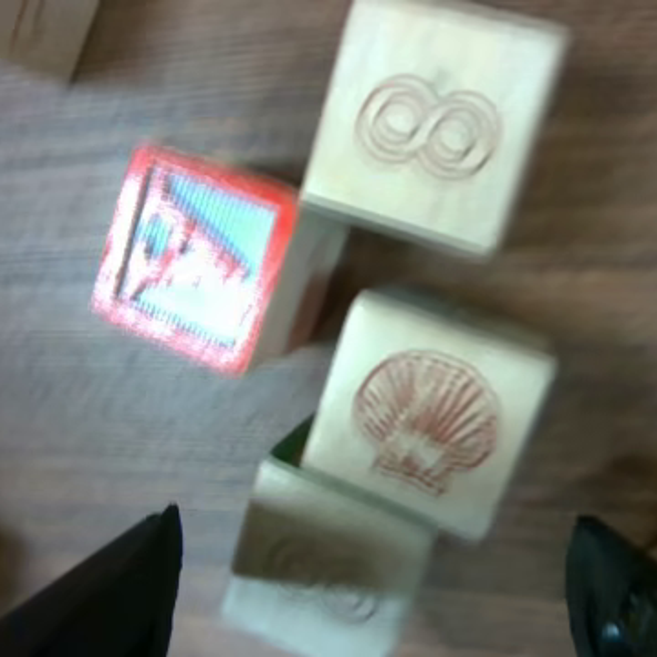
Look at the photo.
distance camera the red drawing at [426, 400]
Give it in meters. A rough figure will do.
It's roughly 0.09 meters from the lens.
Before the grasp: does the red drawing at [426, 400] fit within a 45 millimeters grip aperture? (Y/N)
Y.
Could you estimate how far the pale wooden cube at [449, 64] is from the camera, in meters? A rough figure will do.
0.08 meters, roughly.
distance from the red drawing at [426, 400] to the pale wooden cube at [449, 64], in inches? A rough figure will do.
Somewhere around 2 inches.
